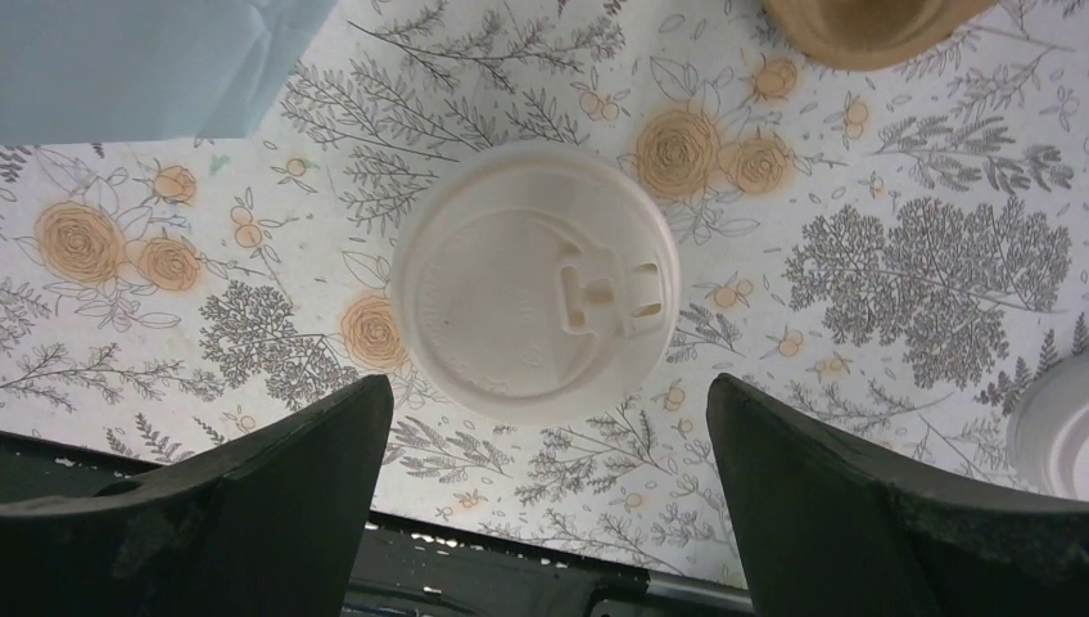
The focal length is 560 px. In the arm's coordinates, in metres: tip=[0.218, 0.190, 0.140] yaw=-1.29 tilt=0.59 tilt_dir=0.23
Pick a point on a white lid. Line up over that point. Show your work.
White lid: pixel (534, 283)
Spot straight below the gripper: (545, 359)
Offset right in the image: about -0.003 m
Offset up in the image: about 0.023 m
Image right, in the arm's axes = (cos(yaw), sin(yaw)) = (cos(-1.29), sin(-1.29)) = (0.277, -0.961)
Image up, in the arm's axes = (-sin(yaw), cos(yaw)) = (0.961, 0.277)
Move = offset right * image right + offset up * image up = -0.003 * (0.277, -0.961) + 0.023 * (0.961, 0.277) = (0.021, 0.009) m
New position = tip + move = (0.218, 0.190) + (0.021, 0.009) = (0.239, 0.199) m
Distance to move = sqrt(0.021^2 + 0.009^2) = 0.023 m
Lined up to begin with (within 0.02 m)? 0.023 >= 0.02, so no
